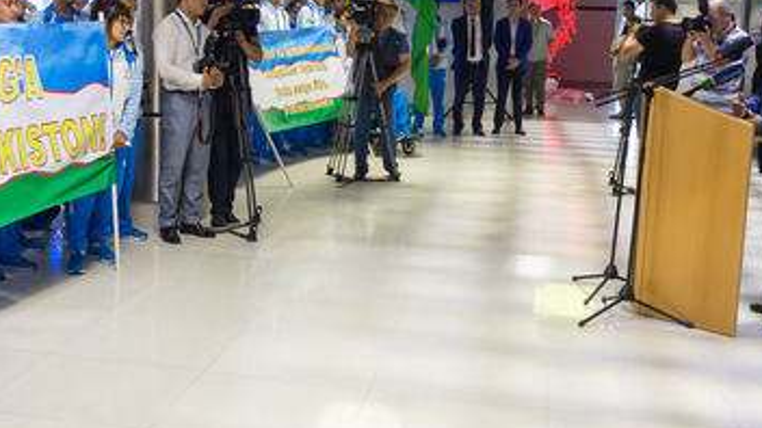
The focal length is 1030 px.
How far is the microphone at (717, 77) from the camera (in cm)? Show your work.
Edge pixels: (683, 92), (744, 69)
Actual span across the line of sight: about 36.1 cm
Apparent span = sqrt((744 - 683)^2 + (92 - 69)^2) = 65 px
Distance = focal length * actual span / apparent span = 1030 * 36.1 / 65 = 572.0 cm
